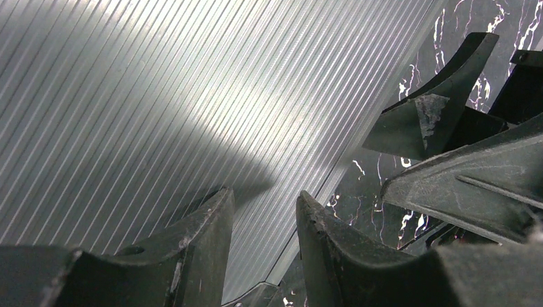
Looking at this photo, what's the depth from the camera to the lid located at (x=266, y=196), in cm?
16.0 cm.
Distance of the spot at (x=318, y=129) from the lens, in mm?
164 mm.
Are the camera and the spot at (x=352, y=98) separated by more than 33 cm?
No.
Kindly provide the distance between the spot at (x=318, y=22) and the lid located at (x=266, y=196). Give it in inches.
3.6 in.
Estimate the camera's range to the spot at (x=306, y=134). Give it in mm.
162 mm.
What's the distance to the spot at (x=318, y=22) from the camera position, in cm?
14.5 cm.
